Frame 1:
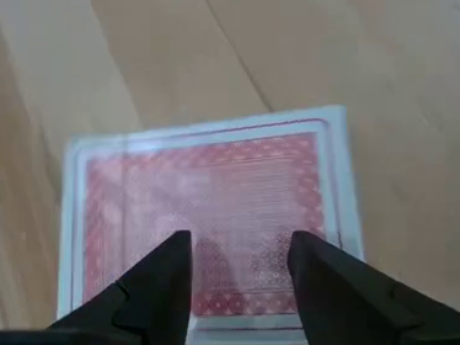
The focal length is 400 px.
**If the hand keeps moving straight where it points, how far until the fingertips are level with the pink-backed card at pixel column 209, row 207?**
Approx. 0.8 inches

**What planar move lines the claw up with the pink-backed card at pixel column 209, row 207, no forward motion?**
0.4 inches to the left and 0.2 inches up

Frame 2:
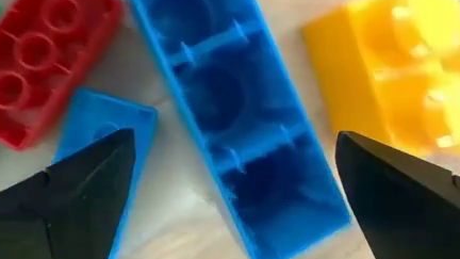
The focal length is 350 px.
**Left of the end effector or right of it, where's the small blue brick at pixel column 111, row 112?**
Left

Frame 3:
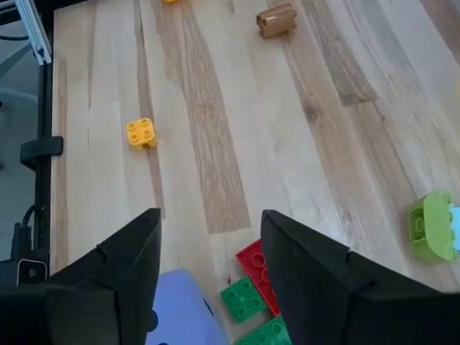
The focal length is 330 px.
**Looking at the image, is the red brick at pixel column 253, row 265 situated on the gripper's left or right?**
Right

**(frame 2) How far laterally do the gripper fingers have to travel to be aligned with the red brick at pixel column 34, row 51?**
2.8 inches to the left

